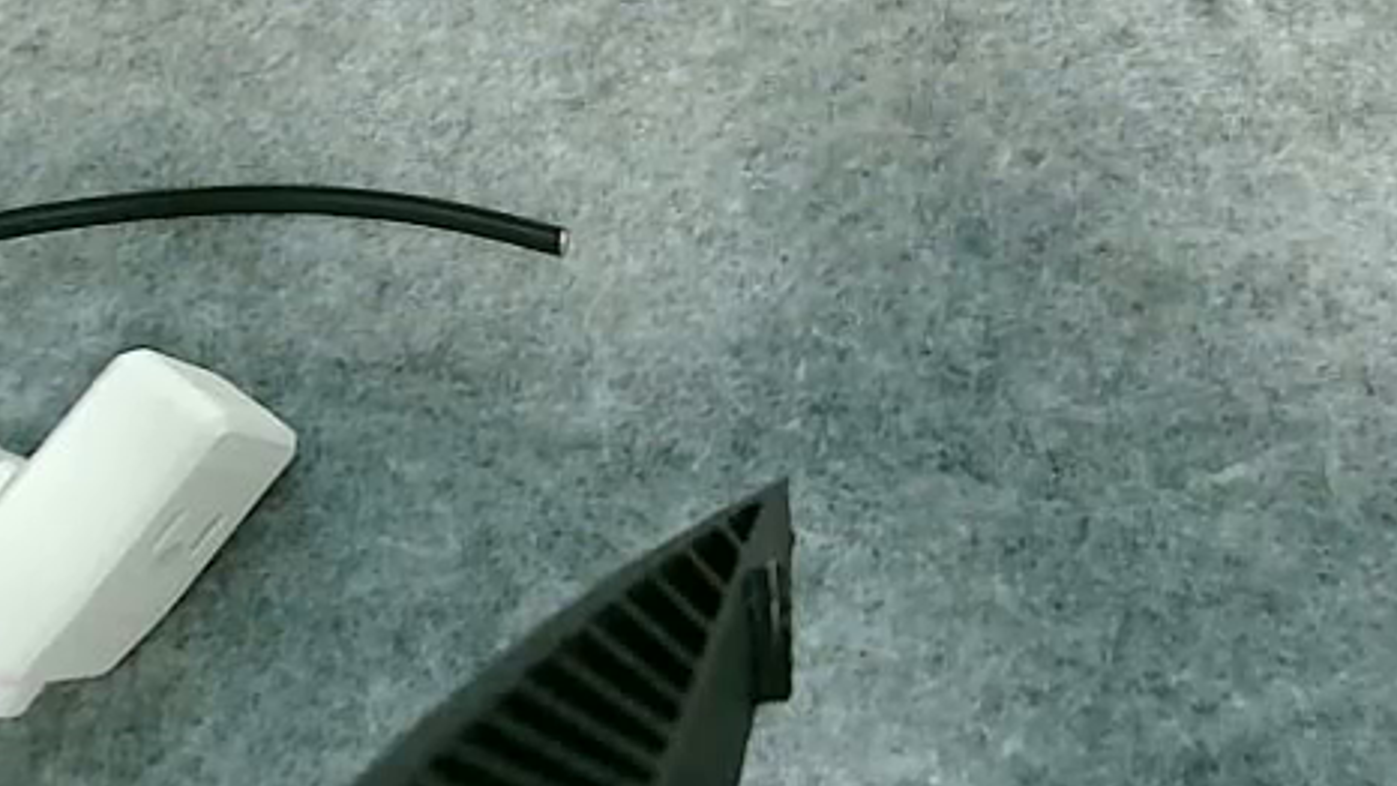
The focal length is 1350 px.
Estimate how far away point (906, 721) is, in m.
0.200
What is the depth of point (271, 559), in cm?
21.8
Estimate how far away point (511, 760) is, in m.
0.094
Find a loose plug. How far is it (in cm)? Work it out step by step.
Pixel: (109, 511)
Edges: (15, 477), (173, 605)
Size in the image = √((173 - 15)² + (605 - 477)²) = 203 px
Physical size ≈ 3.1 cm
Depth = focal length × physical size / size in the image = 1350 × 3.1 / 203 = 20.6 cm
